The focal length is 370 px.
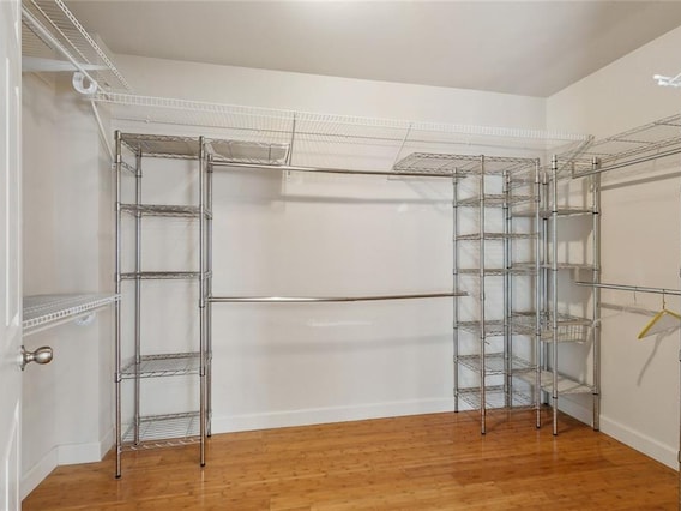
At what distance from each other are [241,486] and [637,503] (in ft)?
6.41

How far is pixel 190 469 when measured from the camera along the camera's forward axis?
6.66ft

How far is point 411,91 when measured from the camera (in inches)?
108

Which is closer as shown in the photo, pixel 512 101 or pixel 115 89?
pixel 115 89

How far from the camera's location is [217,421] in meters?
2.42

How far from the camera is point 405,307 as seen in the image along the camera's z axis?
2766mm

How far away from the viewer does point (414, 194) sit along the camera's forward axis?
2770mm

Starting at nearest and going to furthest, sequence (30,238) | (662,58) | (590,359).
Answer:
(30,238) < (662,58) < (590,359)

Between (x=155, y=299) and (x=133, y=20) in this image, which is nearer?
(x=133, y=20)

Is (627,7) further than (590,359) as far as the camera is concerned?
No

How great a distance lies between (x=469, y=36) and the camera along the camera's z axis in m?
2.12

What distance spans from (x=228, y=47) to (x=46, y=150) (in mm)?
1177

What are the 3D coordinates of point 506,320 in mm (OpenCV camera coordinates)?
(1222, 482, 2775)

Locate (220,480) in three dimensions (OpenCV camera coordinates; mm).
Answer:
(-640, 1192, 1943)

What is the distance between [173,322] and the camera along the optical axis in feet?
7.75

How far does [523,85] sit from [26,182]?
3.22m

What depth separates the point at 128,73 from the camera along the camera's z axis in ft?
7.55

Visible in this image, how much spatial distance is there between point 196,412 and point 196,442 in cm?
31

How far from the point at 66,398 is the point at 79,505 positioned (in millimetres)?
578

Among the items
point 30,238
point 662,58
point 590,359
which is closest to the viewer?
point 30,238

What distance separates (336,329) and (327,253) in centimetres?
54

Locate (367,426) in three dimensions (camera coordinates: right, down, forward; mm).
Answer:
(184, 1182, 2570)

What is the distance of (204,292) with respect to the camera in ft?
6.99
